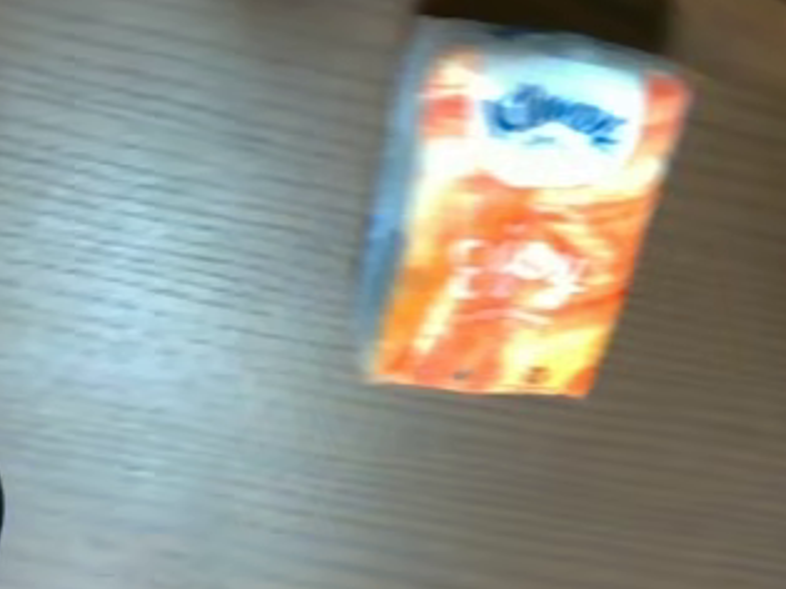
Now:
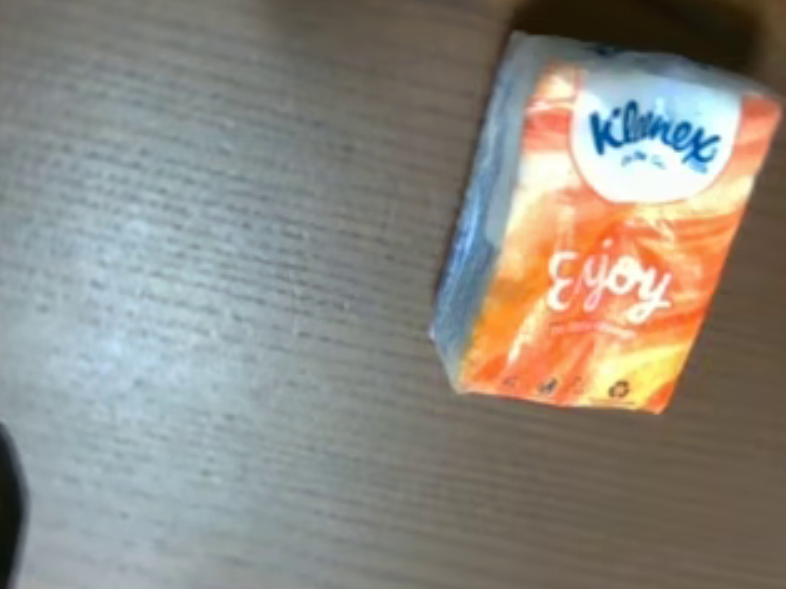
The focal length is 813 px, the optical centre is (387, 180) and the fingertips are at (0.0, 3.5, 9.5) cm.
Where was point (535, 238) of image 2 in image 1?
[439, 226]
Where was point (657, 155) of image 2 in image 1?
[560, 139]
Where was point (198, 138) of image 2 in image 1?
[102, 132]
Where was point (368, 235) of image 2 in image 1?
[282, 226]
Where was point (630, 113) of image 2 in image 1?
[529, 97]
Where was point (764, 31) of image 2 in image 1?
[676, 8]
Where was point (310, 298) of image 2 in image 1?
[228, 290]
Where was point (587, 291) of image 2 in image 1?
[496, 278]
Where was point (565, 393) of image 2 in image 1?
[480, 380]
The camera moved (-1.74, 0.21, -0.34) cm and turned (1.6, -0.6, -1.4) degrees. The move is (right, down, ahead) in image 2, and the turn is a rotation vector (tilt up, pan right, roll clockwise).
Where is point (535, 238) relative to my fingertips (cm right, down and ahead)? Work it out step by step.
Match in image 1: (439, 226)
Lens distortion: small
Corrected for the turn = (439, 226) rotated by (-1.6, 0.6, 1.4) degrees = (446, 250)
Parallax in x = 446 - 535 = -89 px
Pixels from centre = 446 - 387 = 59 px
Depth = (focal length * move right - pixels from centre * move ahead) / parallax = (813 * (-1.74) - 59 * (-0.34)) / (-89) = (-1414.62 - (-20.06)) / (-89) = -1394.56 / (-89) = 15.7 cm
Right of the camera = (x - centre x) * depth / focal length = (535 - 387) * 15.7 / 813 = 2.9 cm
Down from the camera = (y - centre y) * depth / focal length = (238 - 180) * 15.7 / 813 = 1.1 cm
From the fingertips = (right, down, depth) - fingertips = (2.9, 1.1, 15.7) - (0.0, 3.5, 9.5) = (2.9, -2.4, 6.2) cm
Between the fingers? no
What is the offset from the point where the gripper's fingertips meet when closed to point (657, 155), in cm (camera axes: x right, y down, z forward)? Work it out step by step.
Match in image 1: (560, 139)
Lens distortion: small
Corrected for the turn = (560, 139) rotated by (-1.6, 0.6, 1.4) degrees = (569, 166)
Parallax in x = 569 - 657 = -88 px
Pixels from centre = 569 - 387 = 182 px
Depth = (focal length * move right - pixels from centre * move ahead) / parallax = (813 * (-1.74) - 182 * (-0.34)) / (-88) = (-1414.62 - (-61.88)) / (-88) = -1352.74 / (-88) = 15.4 cm
Right of the camera = (x - centre x) * depth / focal length = (657 - 387) * 15.4 / 813 = 5.1 cm
Down from the camera = (y - centre y) * depth / focal length = (155 - 180) * 15.4 / 813 = -0.5 cm
From the fingertips = (right, down, depth) - fingertips = (5.1, -0.5, 15.4) - (0.0, 3.5, 9.5) = (5.1, -4.0, 5.9) cm
Between the fingers? no
